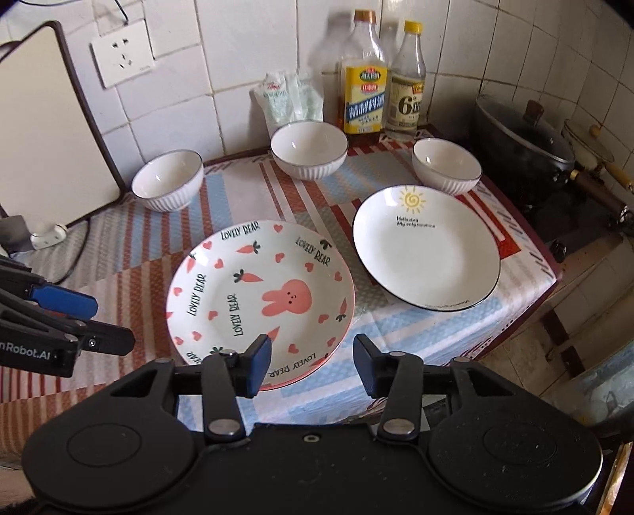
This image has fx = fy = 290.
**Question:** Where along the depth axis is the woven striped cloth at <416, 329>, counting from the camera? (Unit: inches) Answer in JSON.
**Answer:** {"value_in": 12.4}

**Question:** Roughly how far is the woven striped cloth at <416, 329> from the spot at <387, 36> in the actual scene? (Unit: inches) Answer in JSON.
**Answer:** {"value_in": 19.4}

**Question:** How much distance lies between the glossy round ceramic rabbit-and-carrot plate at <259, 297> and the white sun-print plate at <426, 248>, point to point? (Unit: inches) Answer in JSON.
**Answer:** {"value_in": 8.7}

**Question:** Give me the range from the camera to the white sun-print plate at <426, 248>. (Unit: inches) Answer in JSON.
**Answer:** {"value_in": 14.5}

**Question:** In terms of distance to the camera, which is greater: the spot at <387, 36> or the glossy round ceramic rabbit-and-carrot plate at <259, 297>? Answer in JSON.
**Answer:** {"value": "spot at <387, 36>"}

